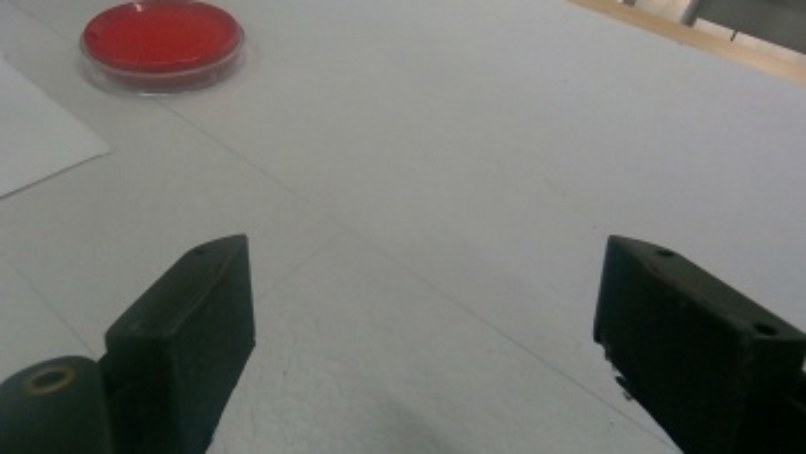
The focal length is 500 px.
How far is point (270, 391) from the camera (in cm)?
14.5
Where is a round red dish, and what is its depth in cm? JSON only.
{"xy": [160, 44], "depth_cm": 24.9}
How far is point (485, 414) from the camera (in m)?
0.15
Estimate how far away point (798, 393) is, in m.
0.06
